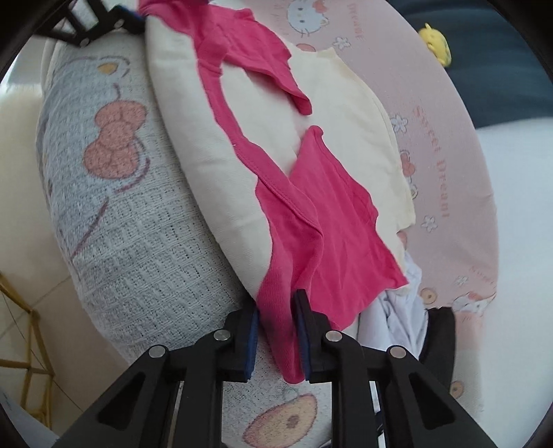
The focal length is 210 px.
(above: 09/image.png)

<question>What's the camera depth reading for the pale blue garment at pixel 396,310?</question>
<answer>Around 0.213 m.</answer>
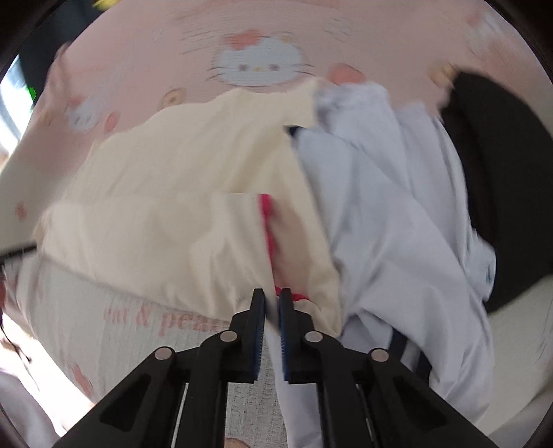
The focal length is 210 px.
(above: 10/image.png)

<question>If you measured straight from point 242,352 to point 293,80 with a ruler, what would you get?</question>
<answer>Around 0.427 m.</answer>
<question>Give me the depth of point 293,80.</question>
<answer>Around 0.326 m.</answer>
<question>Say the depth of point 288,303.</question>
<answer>Around 0.097 m.</answer>
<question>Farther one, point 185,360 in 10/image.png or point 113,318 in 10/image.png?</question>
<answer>Point 113,318 in 10/image.png.</answer>
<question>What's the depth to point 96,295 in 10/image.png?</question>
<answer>Around 0.204 m.</answer>
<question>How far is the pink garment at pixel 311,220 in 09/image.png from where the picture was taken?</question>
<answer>Around 0.126 m.</answer>
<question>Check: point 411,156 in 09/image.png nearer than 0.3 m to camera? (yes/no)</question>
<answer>No.</answer>
